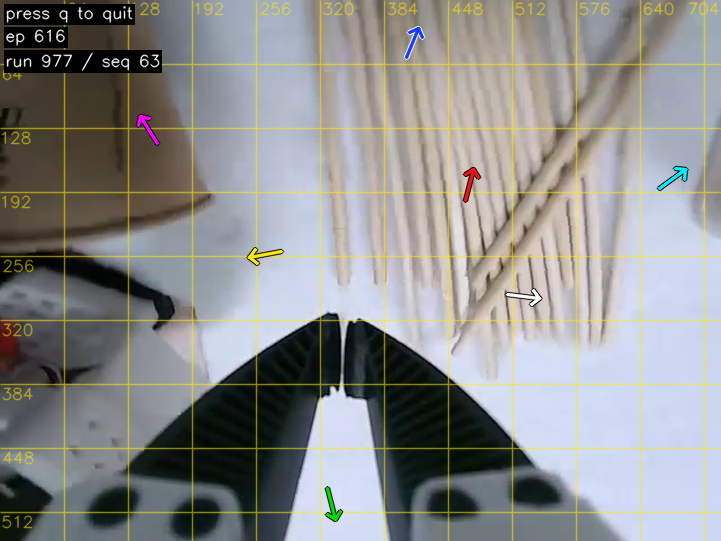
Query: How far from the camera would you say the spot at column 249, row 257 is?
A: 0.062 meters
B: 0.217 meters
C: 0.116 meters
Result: B
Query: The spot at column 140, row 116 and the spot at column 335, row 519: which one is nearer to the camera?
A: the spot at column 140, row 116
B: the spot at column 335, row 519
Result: A
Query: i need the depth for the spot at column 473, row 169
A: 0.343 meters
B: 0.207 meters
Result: B
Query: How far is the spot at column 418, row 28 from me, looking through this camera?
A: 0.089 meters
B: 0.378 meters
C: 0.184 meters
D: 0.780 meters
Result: C
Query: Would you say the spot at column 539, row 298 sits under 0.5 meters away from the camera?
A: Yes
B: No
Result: A
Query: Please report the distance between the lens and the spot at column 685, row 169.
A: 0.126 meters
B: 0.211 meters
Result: B
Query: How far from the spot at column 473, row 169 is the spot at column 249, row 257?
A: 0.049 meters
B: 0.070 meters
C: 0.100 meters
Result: C
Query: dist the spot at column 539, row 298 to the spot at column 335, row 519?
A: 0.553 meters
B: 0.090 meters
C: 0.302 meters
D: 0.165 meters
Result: D
